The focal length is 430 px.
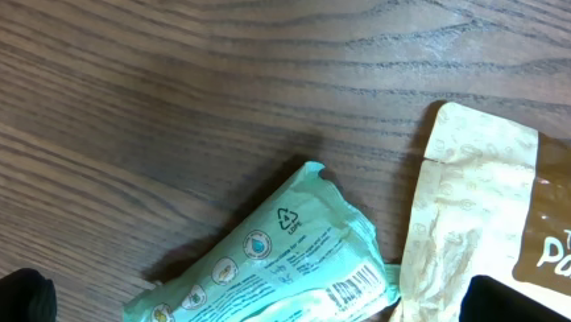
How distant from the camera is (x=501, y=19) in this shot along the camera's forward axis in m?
0.191

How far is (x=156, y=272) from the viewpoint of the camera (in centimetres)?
22.5

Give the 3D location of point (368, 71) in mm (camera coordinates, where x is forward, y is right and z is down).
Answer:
(197, 37, -41)

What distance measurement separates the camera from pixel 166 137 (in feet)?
0.679

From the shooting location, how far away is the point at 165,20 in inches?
7.61

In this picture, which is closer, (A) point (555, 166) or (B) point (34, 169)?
(A) point (555, 166)

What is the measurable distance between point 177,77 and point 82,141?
6.0 centimetres

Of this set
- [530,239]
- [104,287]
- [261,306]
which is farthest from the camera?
[104,287]

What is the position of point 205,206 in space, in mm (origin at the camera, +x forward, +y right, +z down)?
(215, -41, 23)

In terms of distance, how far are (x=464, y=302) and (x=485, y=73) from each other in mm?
129

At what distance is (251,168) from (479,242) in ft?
0.340

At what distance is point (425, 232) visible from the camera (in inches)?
7.47

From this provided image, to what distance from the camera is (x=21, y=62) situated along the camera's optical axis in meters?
0.199

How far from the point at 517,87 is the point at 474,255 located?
78mm

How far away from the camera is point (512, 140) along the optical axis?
18.9 cm

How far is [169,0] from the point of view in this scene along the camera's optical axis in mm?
191

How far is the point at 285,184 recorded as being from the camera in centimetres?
19.2

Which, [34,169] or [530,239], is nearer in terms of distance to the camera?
[530,239]

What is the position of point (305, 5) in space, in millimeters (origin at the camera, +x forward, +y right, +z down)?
(191, 9, -70)

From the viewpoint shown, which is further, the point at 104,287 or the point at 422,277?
the point at 104,287

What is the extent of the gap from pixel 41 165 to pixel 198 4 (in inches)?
4.56

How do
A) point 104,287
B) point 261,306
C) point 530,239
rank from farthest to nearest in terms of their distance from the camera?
1. point 104,287
2. point 261,306
3. point 530,239

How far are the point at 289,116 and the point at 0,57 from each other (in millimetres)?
146
